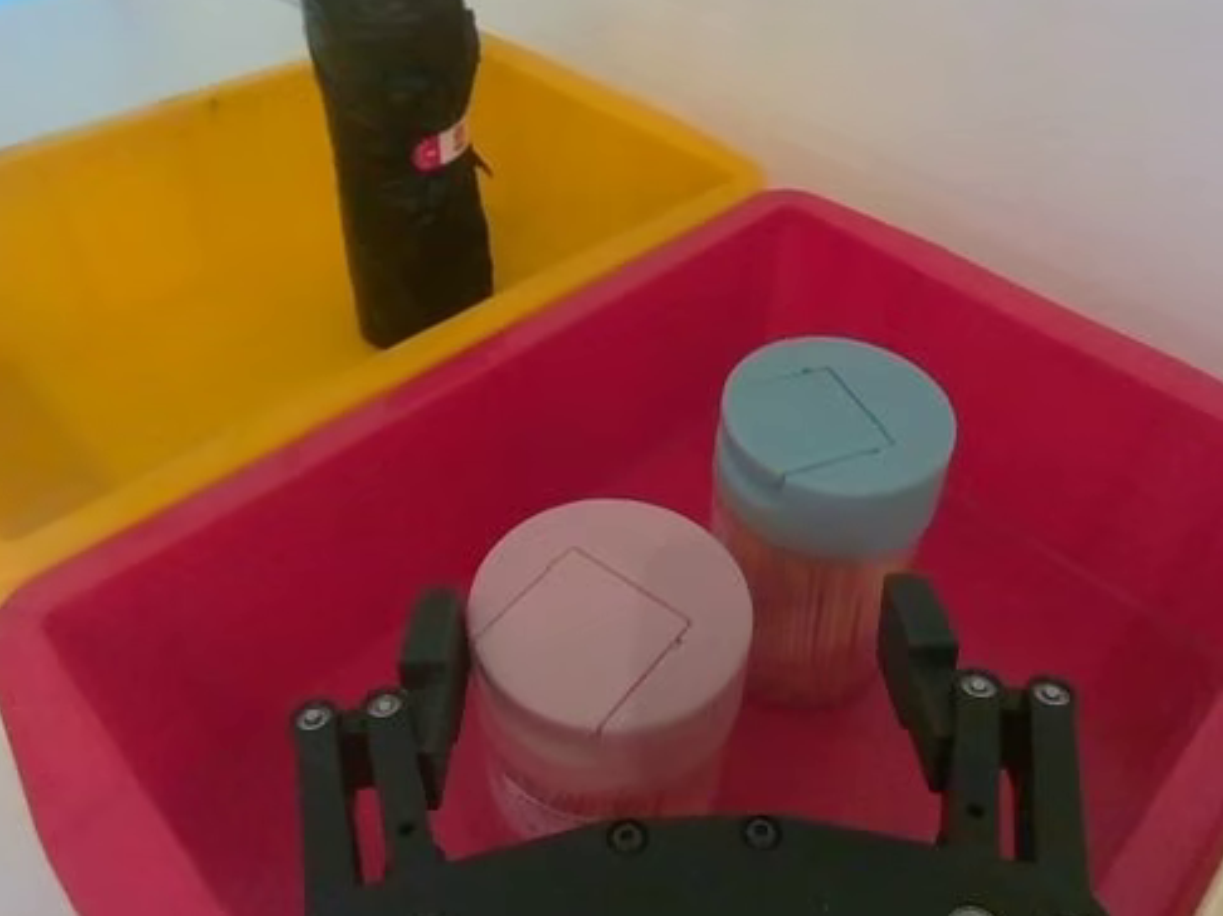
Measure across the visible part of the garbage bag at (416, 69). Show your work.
Actual span ≈ 4.7 cm
Edge pixels: (320, 85), (479, 59)
Span in the image = √((479 − 320)² + (85 − 59)²) = 161 px
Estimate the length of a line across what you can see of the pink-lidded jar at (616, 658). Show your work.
Actual span ≈ 4.5 cm
Edge pixels: (477, 680), (750, 638)
Span in the image = √((750 − 477)² + (680 − 638)²) = 276 px
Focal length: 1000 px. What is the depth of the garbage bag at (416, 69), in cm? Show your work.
Depth = focal length × actual span ÷ span in the image = 1000 × 4.7 ÷ 161 = 29.2 cm
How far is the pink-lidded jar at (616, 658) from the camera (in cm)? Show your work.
Depth = focal length × actual span ÷ span in the image = 1000 × 4.5 ÷ 276 = 16.3 cm
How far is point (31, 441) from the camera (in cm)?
31.3
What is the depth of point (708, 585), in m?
0.171
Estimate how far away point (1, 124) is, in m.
0.475
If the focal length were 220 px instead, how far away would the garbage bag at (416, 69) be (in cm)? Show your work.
Depth = focal length × actual span ÷ span in the image = 220 × 4.7 ÷ 161 = 6.4 cm
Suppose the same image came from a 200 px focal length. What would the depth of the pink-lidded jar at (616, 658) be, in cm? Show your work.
Depth = focal length × actual span ÷ span in the image = 200 × 4.5 ÷ 276 = 3.3 cm
